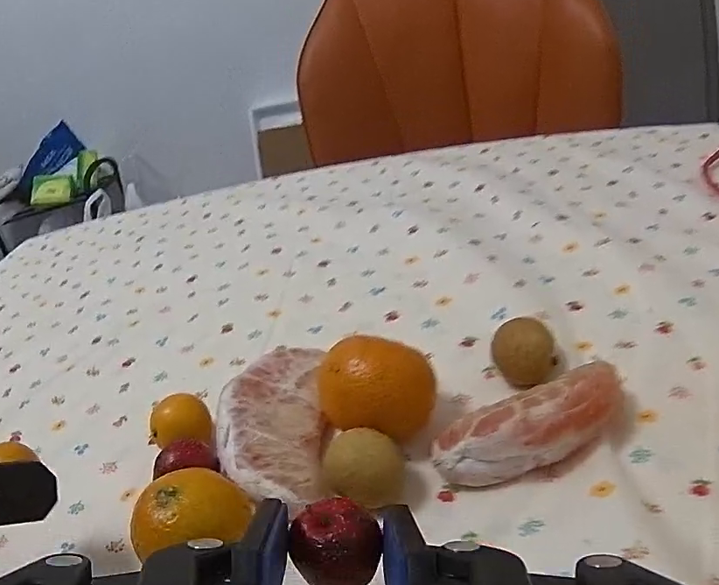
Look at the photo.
Pixel (430, 386) is how far from pixel (44, 413) in centimetres? 20.8 centimeters
the camera and pixel (44, 413) less than 20 centimeters apart? Answer yes or no. No
From this vantage point, how far off is pixel (530, 250) in centimetres? 34.7 centimeters
Find the distance between pixel (513, 199) and pixel (694, 356). I need it in centimetres. 18.6 centimeters
If you stretched a string from pixel (530, 250) straight to pixel (433, 393), how long would it be in centimetres? 14.7 centimeters
